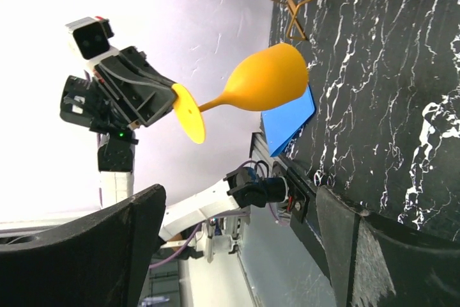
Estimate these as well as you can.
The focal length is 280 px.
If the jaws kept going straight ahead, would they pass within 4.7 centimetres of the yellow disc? No.
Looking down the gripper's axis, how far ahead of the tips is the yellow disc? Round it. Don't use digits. Eighteen centimetres.
